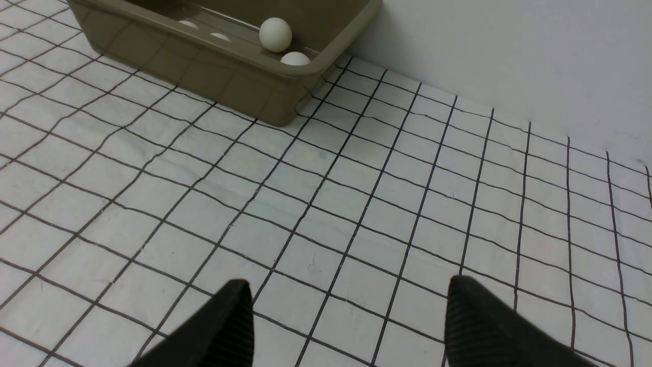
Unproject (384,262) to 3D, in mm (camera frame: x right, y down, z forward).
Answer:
(41, 59, 387)

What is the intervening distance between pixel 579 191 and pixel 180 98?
43.9 cm

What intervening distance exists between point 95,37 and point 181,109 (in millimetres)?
124

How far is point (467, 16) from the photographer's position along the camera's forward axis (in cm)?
53.1

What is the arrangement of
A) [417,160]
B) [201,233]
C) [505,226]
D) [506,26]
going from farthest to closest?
[506,26] → [417,160] → [505,226] → [201,233]

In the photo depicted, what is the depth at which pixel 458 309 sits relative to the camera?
108 millimetres

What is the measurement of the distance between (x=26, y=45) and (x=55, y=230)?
0.27m

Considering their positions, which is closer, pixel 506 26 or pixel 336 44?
pixel 336 44

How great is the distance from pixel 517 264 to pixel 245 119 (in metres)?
0.30

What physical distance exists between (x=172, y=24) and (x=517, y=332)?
0.41 m

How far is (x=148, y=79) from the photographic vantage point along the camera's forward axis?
497 mm

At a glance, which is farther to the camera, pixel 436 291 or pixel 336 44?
pixel 336 44

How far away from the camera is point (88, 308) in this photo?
0.31m

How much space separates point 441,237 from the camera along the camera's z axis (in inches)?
16.50

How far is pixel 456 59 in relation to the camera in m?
0.57

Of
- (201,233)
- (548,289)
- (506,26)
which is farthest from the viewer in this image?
(506,26)

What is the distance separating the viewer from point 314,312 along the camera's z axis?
343mm

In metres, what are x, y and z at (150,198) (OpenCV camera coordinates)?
(-0.154, 0.006, 0.385)

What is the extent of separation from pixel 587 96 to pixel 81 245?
537mm

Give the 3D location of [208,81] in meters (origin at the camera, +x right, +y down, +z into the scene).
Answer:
(-0.129, -0.112, 0.468)

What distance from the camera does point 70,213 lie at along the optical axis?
0.36 meters

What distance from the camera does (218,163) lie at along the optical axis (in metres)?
0.43

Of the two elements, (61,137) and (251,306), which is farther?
(61,137)
